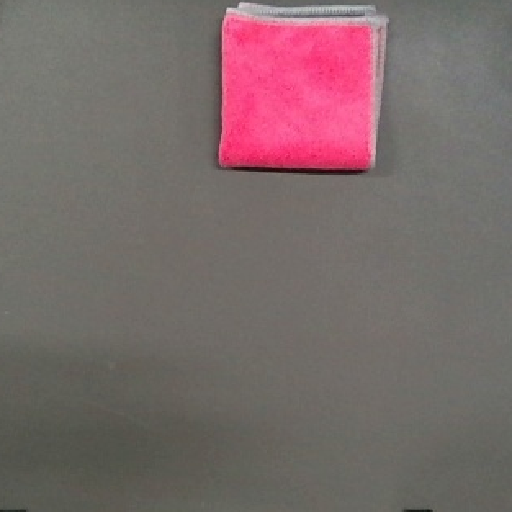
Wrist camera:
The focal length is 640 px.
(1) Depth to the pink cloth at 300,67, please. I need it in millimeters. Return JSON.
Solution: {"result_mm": 477}
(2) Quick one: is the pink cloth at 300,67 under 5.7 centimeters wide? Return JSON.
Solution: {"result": false}
